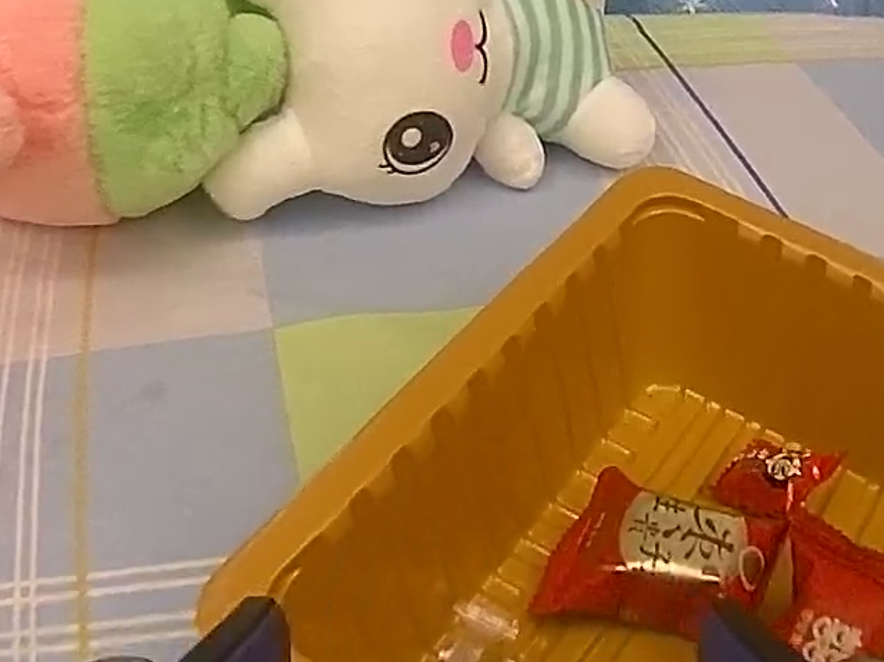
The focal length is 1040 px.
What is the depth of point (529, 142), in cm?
43.1
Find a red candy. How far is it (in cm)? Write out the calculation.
Position in the image: (641, 555)
Opposite edges: (563, 537), (757, 600)
Size in pixels = √((757 − 563)² + (600 − 537)²) = 204 px
Real size ≈ 5.8 cm
Depth = focal length × real size ÷ size in pixels = 1040 × 5.8 ÷ 204 = 29.6 cm
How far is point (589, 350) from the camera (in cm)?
31.7
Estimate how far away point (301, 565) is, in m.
0.23
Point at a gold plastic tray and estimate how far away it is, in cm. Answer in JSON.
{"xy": [687, 318], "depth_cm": 34.1}
